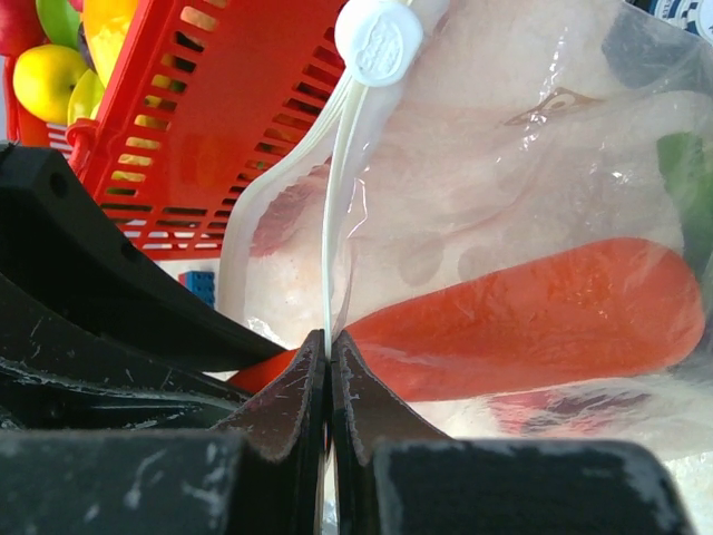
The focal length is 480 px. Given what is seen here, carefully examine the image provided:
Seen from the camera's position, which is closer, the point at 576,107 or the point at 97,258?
the point at 97,258

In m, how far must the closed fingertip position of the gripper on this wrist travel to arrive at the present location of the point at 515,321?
0.06

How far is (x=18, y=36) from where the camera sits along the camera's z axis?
447 millimetres

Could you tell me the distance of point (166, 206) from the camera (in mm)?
396

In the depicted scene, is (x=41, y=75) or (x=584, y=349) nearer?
(x=584, y=349)

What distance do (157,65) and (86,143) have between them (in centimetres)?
6.8

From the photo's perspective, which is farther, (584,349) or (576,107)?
(576,107)

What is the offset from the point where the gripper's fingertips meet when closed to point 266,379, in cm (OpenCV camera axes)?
(-2.7, 2.2, 3.8)

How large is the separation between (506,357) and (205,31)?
26.6 centimetres

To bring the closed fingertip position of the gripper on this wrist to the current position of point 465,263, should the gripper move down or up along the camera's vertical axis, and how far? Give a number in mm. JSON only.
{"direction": "up", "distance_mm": 23}

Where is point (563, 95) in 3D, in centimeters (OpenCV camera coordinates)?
(8.0, -6.7, 18.8)

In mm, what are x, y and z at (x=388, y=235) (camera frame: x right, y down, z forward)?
(11, -11, 170)

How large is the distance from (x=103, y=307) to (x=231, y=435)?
6.14 inches

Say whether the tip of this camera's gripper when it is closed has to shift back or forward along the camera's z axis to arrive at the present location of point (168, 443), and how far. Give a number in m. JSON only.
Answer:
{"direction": "back", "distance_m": 0.116}

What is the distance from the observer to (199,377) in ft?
0.54

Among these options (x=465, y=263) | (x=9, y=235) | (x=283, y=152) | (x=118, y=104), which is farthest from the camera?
(x=283, y=152)

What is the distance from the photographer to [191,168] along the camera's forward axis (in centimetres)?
37.7

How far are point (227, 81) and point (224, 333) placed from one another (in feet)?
0.72

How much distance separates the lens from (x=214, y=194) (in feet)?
1.35

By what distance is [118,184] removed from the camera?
0.35 m

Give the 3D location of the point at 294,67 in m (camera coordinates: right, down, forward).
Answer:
(-0.046, -0.147, 0.354)

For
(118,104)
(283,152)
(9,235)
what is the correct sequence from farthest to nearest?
(283,152) > (118,104) > (9,235)

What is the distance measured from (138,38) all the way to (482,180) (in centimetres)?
21.7

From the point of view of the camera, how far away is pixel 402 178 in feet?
0.56

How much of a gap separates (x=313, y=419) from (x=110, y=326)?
120mm

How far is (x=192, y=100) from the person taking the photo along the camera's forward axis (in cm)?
33.1

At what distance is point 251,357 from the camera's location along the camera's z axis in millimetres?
192
